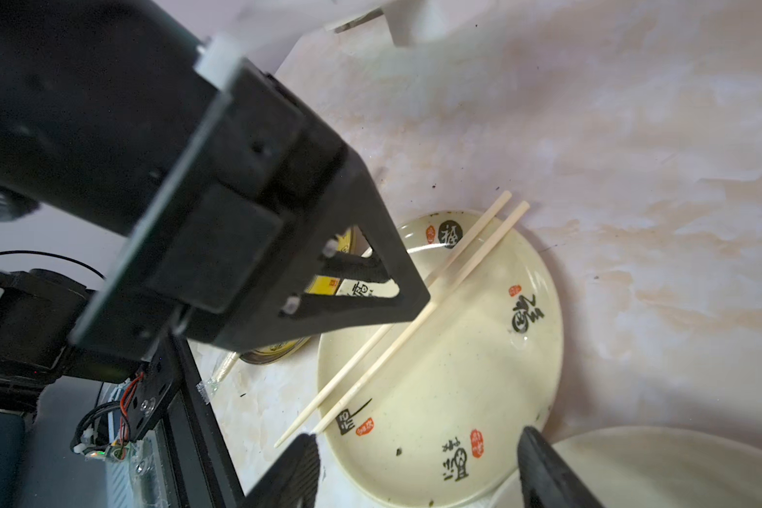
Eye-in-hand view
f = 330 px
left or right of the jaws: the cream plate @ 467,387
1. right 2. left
1. right
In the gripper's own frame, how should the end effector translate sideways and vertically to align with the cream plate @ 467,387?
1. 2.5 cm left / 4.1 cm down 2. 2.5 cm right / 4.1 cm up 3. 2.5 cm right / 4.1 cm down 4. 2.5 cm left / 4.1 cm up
3. 2.5 cm right / 4.1 cm down
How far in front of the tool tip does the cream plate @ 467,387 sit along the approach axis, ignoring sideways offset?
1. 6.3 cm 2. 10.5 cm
1. 6.3 cm
